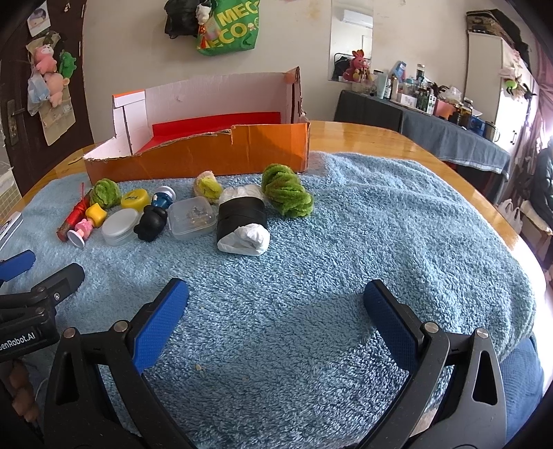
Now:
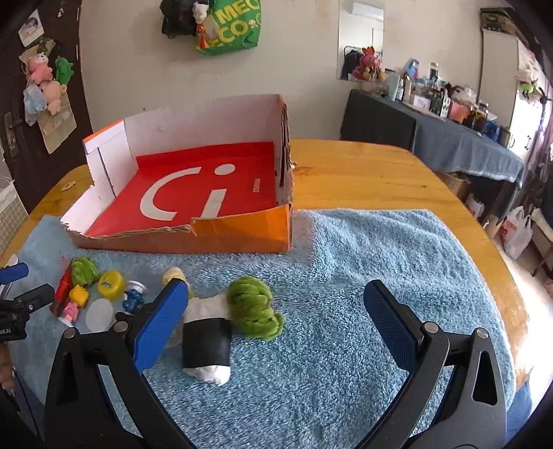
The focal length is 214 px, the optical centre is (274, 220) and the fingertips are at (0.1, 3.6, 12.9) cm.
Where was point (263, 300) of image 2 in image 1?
[295, 178]
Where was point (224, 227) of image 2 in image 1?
[257, 136]
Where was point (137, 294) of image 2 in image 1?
[168, 197]
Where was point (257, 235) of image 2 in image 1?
[283, 147]
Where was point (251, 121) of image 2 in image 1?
[261, 94]
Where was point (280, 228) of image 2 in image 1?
[300, 144]
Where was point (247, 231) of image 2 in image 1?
[275, 141]
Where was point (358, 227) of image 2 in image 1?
[359, 162]
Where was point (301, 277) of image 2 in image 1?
[320, 183]
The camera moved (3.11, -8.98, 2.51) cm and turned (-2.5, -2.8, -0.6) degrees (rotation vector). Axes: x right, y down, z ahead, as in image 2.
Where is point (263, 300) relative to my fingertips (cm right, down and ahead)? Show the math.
In image 1: (295, 178)
Lens distortion: small
With the camera's turn undone = (295, 178) rotated by (2.5, 2.8, 0.6) degrees = (306, 168)
Parallax in y = 168 - 300 = -132 px
Pixels from centre = 168 - 220 = -52 px
Depth = (focal length × move down - pixels from centre × move ahead) / parallax = (214 × (-8.98) - (-52) × 2.51) / (-132) = (-1921.72 - (-130.52)) / (-132) = -1791.2 / (-132) = 13.6 cm
Right of the camera ≈ -0.7 cm
Down from the camera ≈ 5.4 cm
From the fingertips = (right, down, depth) - fingertips = (-0.7, 5.4, 13.6) - (0.1, 3.6, 12.9) = (-0.8, 1.8, 0.7) cm
Is that point where the fingertips would close? no
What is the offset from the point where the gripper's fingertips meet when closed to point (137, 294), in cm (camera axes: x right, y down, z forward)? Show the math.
In image 1: (168, 197)
Lens distortion: too large to triangulate
Estimated depth ≈ 14.3 cm
Right of the camera ≈ -11.4 cm
Down from the camera ≈ 6.2 cm
From the fingertips = (right, down, depth) - fingertips = (-11.4, 6.2, 14.3) - (0.1, 3.6, 12.9) = (-11.5, 2.6, 1.4) cm
Is that point where the fingertips would close? no
